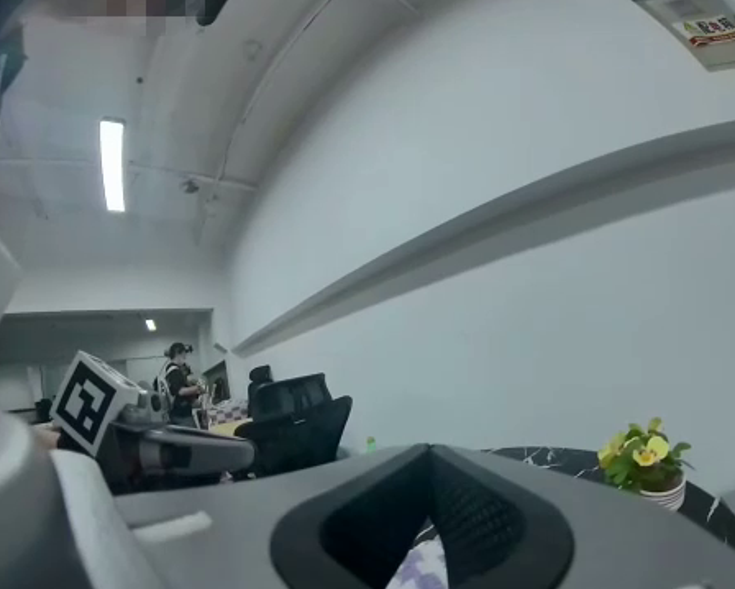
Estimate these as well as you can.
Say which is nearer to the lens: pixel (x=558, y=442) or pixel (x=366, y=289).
Pixel (x=558, y=442), I think.
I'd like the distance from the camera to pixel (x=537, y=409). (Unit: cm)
It's about 69 cm away.
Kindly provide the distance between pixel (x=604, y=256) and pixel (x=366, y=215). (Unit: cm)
Estimated: 104 cm.
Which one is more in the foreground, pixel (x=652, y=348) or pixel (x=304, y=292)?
Pixel (x=652, y=348), I think.
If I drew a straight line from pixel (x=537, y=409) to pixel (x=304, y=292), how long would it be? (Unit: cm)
I'd say 150 cm.
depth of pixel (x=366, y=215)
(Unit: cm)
The depth is 124 cm.
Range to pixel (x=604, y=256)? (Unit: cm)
57 cm or so.
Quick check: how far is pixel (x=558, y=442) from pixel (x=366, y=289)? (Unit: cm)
Roughly 119 cm.
